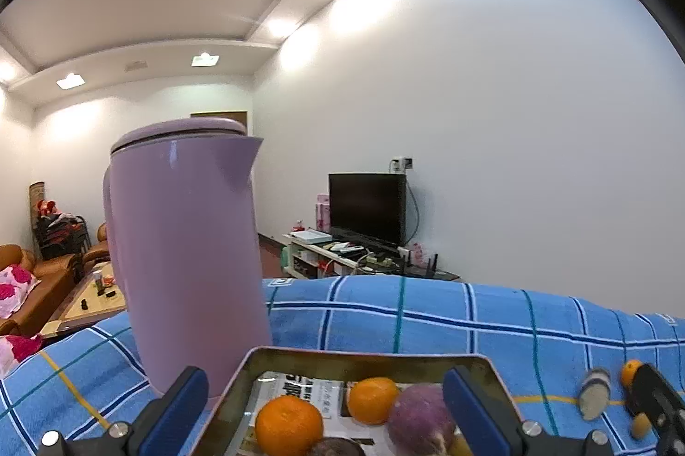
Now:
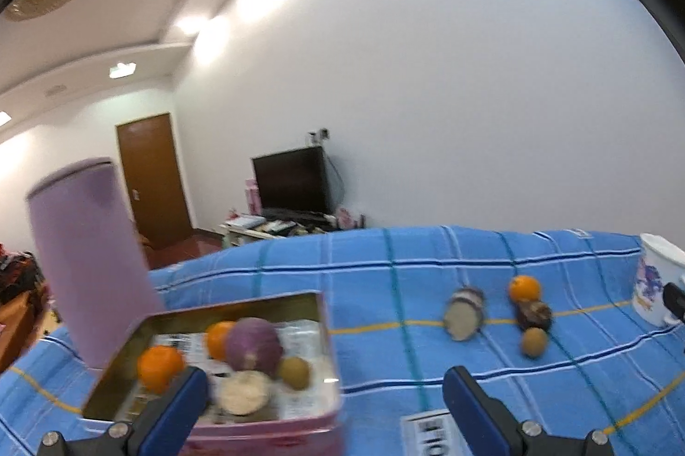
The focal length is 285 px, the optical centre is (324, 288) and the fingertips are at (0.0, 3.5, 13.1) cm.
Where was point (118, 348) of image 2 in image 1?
[227, 387]
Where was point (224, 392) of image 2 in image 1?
out of view
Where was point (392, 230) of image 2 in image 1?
[530, 294]
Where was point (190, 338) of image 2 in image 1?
[313, 383]
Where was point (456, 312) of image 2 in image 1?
[593, 393]
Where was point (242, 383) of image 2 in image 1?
out of view
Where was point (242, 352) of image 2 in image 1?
[427, 430]
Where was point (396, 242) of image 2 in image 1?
[536, 309]
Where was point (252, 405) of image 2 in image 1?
out of view
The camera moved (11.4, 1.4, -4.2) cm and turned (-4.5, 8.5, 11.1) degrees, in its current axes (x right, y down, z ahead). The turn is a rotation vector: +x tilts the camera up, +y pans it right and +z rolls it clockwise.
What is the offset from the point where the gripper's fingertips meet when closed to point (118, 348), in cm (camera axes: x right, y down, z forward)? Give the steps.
Match in image 1: (227, 387)
Lens distortion: too large to triangulate
Estimated depth ≈ 21.1 cm
Right of the camera ≈ -19.3 cm
Down from the camera ≈ 5.7 cm
Offset = (right, down, depth) − fingertips = (-19.3, 5.7, 21.1) − (0.0, 3.5, 13.1) = (-19.3, 2.2, 8.0) cm
If I closed now, would that point be between the fingertips? no
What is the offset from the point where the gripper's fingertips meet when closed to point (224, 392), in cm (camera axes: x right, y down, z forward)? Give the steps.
Match in image 1: out of view, so can't triangulate
Estimated depth ≈ 17.4 cm
Right of the camera ≈ -6.7 cm
Down from the camera ≈ 7.0 cm
Offset = (right, down, depth) − fingertips = (-6.7, 7.0, 17.4) − (0.0, 3.5, 13.1) = (-6.7, 3.5, 4.3) cm
If I closed now, would that point be between the fingertips? no
